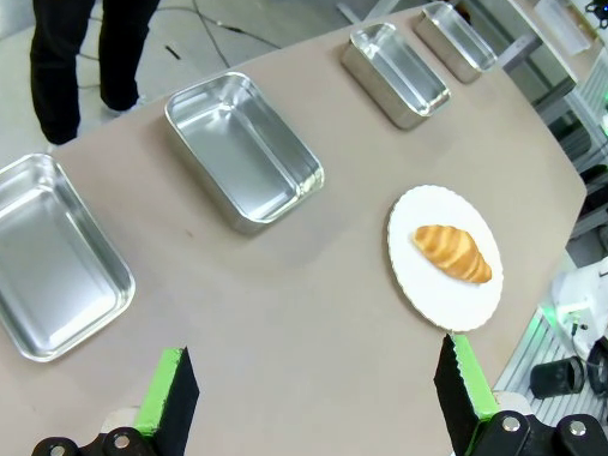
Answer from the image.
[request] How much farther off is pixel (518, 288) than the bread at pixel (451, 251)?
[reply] Roughly 99mm.
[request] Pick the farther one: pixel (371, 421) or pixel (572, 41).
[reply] Pixel (572, 41).
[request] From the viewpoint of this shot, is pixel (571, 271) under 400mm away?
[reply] No.
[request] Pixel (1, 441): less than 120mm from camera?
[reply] No.
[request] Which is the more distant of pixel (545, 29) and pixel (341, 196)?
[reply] Pixel (545, 29).
